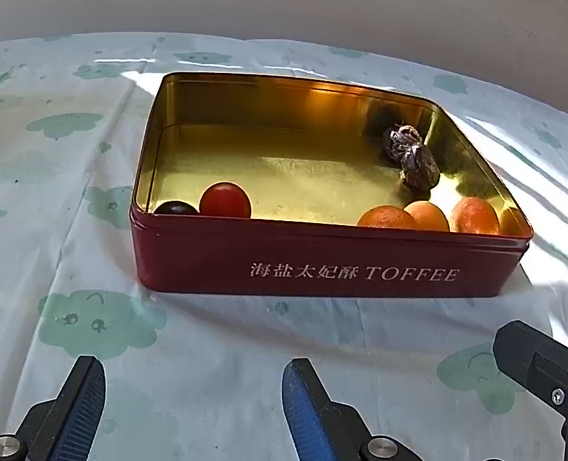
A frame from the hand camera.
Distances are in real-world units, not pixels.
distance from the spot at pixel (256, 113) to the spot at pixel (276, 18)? approx. 15.3 in
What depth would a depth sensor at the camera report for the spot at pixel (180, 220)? approx. 7.1 in
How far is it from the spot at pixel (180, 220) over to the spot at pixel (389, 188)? approx. 7.4 in
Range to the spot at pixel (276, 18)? approx. 24.9 in
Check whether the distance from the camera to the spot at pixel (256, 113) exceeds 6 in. yes
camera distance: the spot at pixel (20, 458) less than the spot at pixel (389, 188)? yes
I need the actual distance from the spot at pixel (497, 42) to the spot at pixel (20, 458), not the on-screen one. approx. 34.1 in
